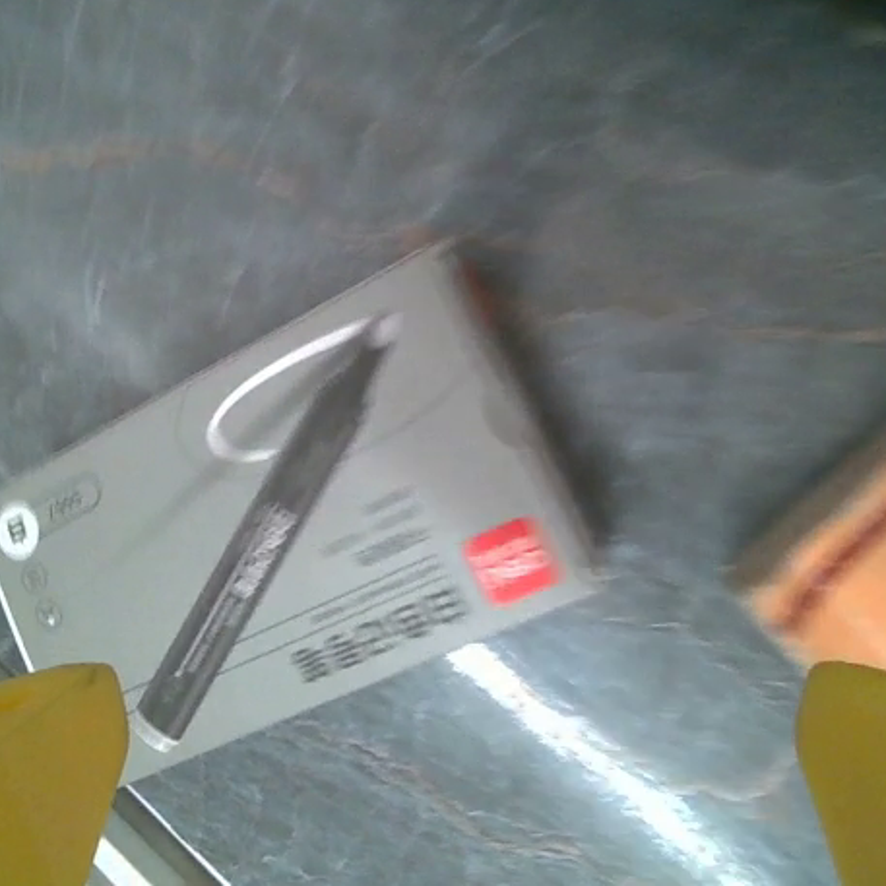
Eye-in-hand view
**Is the grey marker box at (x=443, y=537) on the gripper's line, within 10 mm?**
no

**Along the approach vector, what's the offset from the TCP to the grey marker box? Tell me briefly.**
Close to 72 mm.

